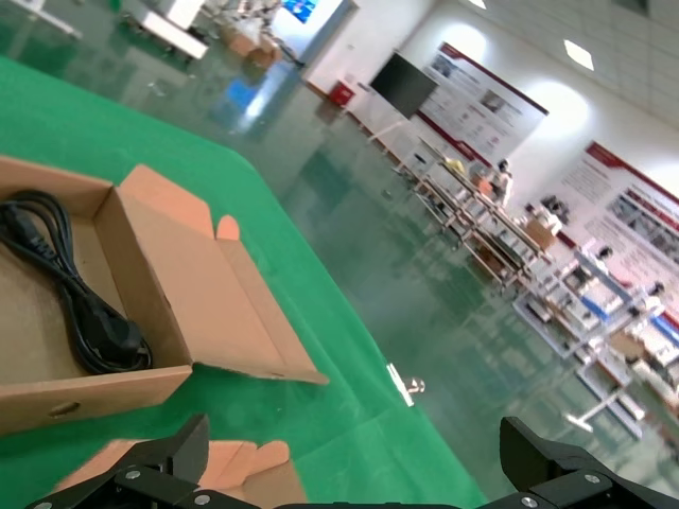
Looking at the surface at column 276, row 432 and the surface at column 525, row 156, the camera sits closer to the surface at column 276, row 432.
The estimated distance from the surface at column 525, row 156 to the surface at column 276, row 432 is 19.1ft.
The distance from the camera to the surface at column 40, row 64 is 9.1ft.
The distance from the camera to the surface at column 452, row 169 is 17.7ft.
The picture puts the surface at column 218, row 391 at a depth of 1.3ft.
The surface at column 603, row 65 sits 16.5ft from the camera.
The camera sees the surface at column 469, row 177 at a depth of 17.2ft.
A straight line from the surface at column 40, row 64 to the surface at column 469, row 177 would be 14.5ft long.
